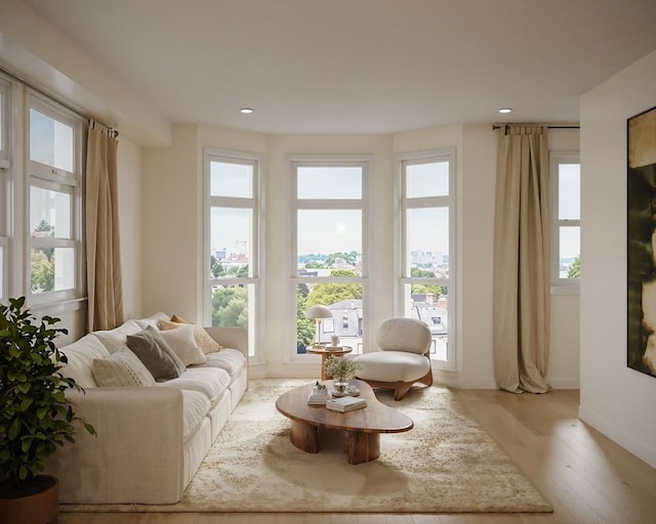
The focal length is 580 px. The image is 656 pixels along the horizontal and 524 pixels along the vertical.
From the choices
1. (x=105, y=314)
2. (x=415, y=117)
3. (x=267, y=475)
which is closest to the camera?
(x=267, y=475)

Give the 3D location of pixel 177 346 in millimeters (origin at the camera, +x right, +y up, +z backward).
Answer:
(-1256, -707, -4824)

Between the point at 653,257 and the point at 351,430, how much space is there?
7.43 ft

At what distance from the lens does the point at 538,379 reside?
19.3ft

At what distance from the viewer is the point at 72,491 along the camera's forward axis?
312 cm

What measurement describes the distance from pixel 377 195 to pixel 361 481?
12.3ft

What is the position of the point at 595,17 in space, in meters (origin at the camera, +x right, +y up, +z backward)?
(1.54, 1.41, -3.32)

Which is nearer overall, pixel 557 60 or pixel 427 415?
pixel 557 60

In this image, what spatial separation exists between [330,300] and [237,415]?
208 cm

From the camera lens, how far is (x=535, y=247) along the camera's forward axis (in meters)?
5.97

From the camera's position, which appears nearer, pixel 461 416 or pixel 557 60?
pixel 557 60

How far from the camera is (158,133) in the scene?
18.1ft

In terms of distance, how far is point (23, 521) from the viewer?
2.72 meters

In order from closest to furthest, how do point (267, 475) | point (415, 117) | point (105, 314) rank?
point (267, 475)
point (105, 314)
point (415, 117)

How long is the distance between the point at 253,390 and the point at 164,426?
9.20 feet

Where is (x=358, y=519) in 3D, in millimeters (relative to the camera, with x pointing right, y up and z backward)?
(158, -1350, -3020)

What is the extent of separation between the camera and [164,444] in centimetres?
311

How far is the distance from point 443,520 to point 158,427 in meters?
1.59

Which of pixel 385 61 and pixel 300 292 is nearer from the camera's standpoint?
pixel 385 61

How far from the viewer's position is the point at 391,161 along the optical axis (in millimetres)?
6578

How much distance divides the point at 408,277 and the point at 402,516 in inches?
145

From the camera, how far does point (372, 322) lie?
660 centimetres

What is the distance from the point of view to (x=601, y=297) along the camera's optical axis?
449 cm
